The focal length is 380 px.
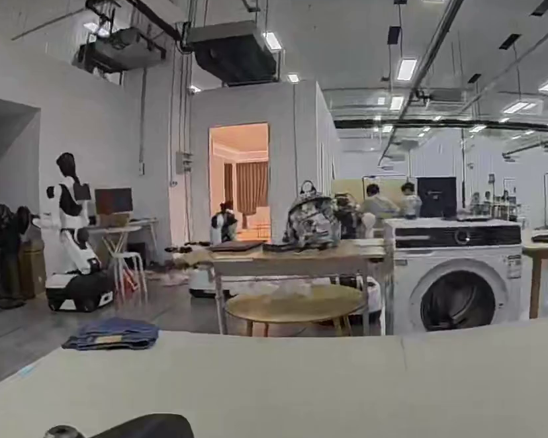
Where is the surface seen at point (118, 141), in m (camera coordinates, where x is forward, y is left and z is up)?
(6.073, 2.668, 1.299)

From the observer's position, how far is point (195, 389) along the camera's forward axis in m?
0.792

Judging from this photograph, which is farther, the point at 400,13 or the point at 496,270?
the point at 400,13

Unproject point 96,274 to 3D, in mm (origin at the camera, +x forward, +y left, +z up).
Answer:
(3632, 1839, -525)

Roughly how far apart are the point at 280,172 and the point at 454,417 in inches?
244.78

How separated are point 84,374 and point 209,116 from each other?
255.88 inches

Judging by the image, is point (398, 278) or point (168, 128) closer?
point (398, 278)

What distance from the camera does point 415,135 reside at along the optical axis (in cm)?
807.8

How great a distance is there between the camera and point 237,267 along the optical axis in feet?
5.761

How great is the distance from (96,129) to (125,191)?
109.9 cm

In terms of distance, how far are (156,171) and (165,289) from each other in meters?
2.529

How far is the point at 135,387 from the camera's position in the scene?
790 mm

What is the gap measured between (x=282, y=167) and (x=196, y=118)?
1.908 m

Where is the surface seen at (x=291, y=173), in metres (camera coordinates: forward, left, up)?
(6.626, -0.295, 0.808)

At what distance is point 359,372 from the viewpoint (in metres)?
0.829

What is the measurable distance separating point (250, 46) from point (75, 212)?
346.7cm

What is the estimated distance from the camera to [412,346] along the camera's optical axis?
95.0cm

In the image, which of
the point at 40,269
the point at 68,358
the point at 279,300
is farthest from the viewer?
the point at 40,269

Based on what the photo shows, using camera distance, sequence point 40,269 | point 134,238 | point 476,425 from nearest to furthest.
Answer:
point 476,425 → point 40,269 → point 134,238

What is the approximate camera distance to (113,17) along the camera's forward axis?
4.999 m

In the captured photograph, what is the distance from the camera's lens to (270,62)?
249.14 inches

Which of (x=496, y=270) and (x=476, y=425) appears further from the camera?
(x=496, y=270)

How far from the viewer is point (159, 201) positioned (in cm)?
632.4
